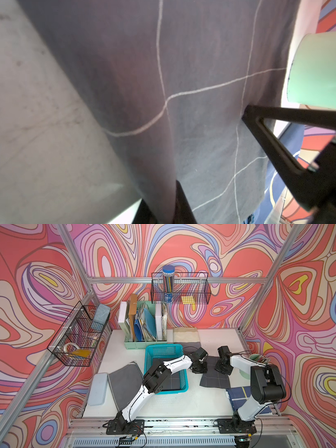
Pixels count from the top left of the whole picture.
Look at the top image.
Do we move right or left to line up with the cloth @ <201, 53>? right
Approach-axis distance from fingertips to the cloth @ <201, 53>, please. 19 mm
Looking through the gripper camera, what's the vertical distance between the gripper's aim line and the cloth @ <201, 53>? up by 80 mm
